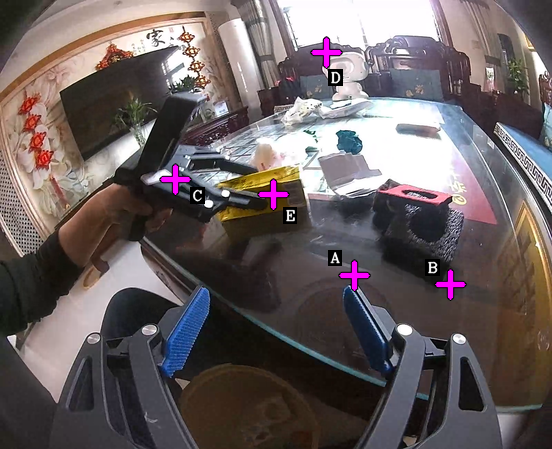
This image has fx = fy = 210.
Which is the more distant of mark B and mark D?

mark D

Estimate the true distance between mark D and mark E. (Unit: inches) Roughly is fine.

approx. 95in

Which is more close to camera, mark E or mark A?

mark A

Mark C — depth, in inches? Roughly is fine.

approx. 7in

